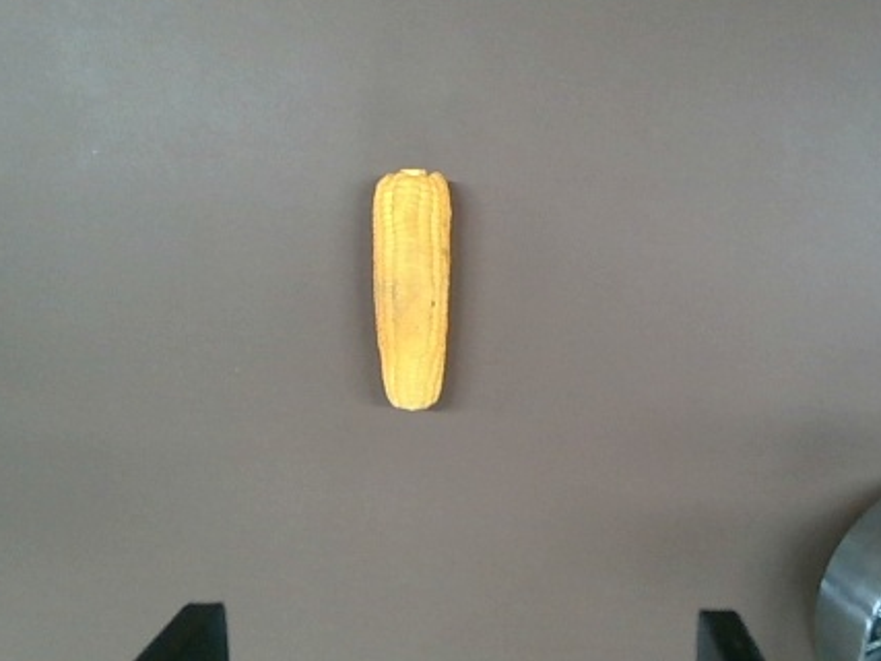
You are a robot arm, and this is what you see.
| the corn seen at x=409, y=207 alignment move from the gripper's centerline (cm; positive means left and down) | [5.7, -10.0] |
| the corn seen at x=409, y=207 forward distance from tips along the gripper's axis (cm) | 35.4 |
